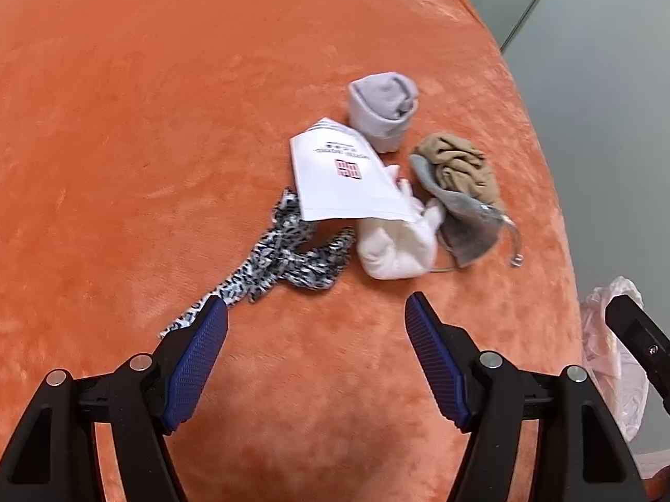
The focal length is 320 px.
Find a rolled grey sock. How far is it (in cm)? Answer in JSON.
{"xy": [382, 109], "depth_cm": 23.2}
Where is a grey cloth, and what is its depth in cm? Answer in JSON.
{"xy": [463, 223], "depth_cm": 23.5}
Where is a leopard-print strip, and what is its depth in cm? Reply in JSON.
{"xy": [282, 259], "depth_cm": 18.4}
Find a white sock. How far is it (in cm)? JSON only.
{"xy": [398, 249], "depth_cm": 18.9}
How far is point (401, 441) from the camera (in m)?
0.16
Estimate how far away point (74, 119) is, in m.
0.19
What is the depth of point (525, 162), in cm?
34.8
